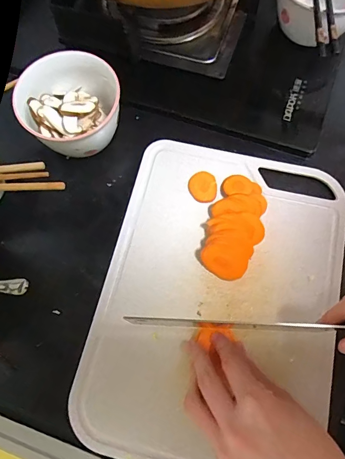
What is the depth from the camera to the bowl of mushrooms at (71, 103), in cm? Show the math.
Opposite edges: (12, 104), (119, 104)
Actual size across the view: about 12.5 cm
Size in the image = 119 - 12 = 107 px
Focal length: about 360 px
Depth = focal length * actual size / size in the image = 360 * 12.5 / 107 = 42.1 cm
